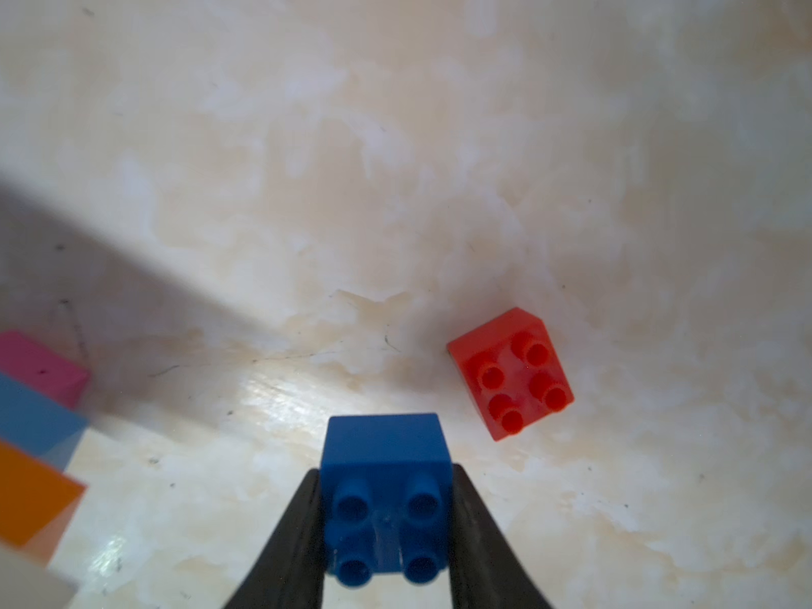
What's the depth of the blue brick @ x=386, y=447 in this frame (inches)? -> 3.4 in
What gripper opening do I need for the red brick @ x=511, y=375 (inches)? -> 1.2 in
Can you estimate how far the red brick @ x=511, y=375 is from the blue brick @ x=386, y=447 (inches)? -> 2.1 in
Range to the red brick @ x=511, y=375 (inches)? -> 4.7 in
